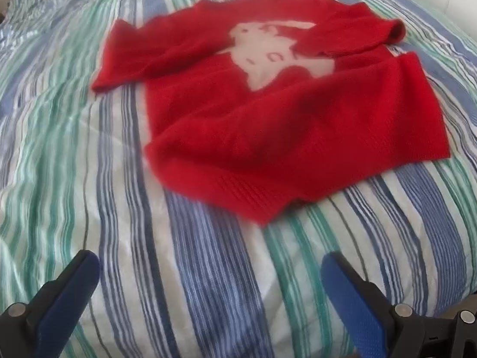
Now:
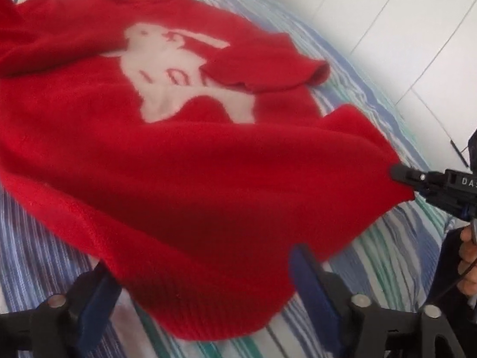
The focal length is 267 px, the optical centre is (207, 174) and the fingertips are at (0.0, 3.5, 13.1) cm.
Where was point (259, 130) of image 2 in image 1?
[327, 78]
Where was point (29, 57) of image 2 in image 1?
[164, 63]
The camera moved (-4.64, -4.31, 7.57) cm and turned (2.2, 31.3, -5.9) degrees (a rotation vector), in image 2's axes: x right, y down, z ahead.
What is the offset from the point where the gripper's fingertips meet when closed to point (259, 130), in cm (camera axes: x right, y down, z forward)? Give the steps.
In image 1: (327, 78)
Lens distortion: too large to triangulate
Depth by eye ≈ 18.4 cm
Right of the camera = (x - centre x) * depth / focal length = (259 - 207) * 18.4 / 267 = 3.6 cm
Down from the camera = (y - centre y) * depth / focal length = (130 - 174) * 18.4 / 267 = -3.0 cm
Offset = (right, down, depth) - fingertips = (3.6, -3.0, 18.4) - (0.0, 3.5, 13.1) = (3.6, -6.5, 5.3) cm
Between the fingers? no
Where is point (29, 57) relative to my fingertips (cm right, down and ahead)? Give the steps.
In image 1: (164, 63)
Lens distortion: too large to triangulate
Depth by eye ≈ 16.9 cm
Right of the camera ≈ -14.8 cm
Down from the camera ≈ -9.8 cm
Offset = (right, down, depth) - fingertips = (-14.8, -9.8, 16.9) - (0.0, 3.5, 13.1) = (-14.8, -13.3, 3.8) cm
Between the fingers? no
